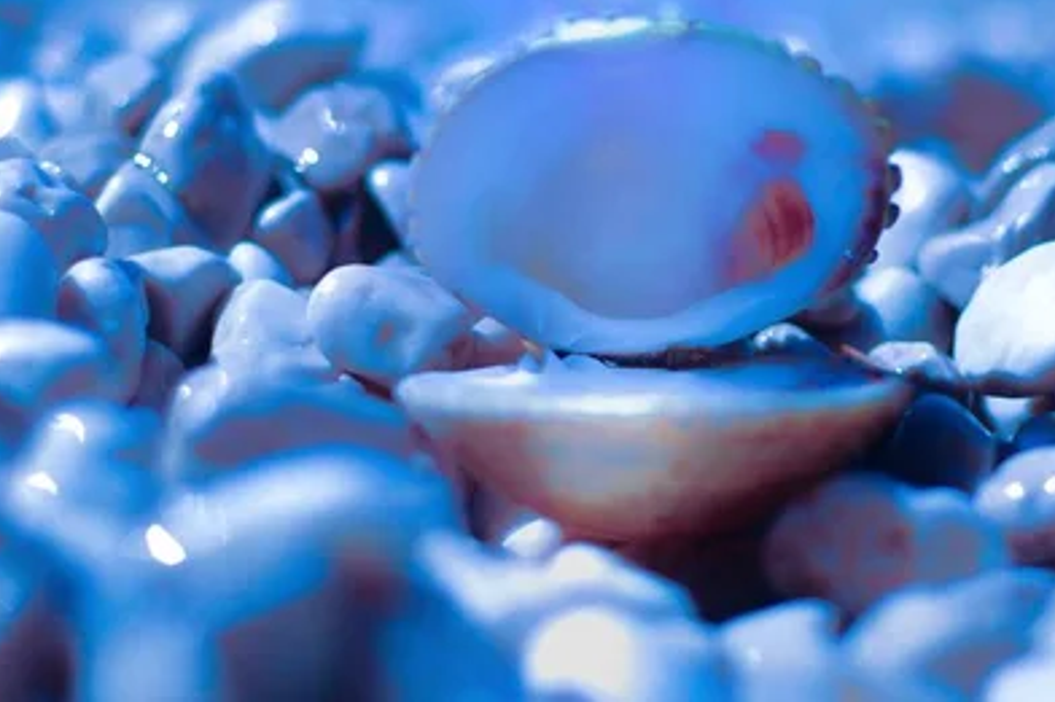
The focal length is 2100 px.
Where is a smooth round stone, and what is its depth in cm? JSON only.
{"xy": [876, 541], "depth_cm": 16.5}
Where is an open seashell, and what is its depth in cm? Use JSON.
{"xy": [652, 439], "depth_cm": 16.7}
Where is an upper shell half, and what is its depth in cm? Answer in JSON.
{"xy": [647, 186], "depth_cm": 20.3}
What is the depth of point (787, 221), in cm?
19.7
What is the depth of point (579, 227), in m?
0.203
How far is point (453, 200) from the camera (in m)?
0.197
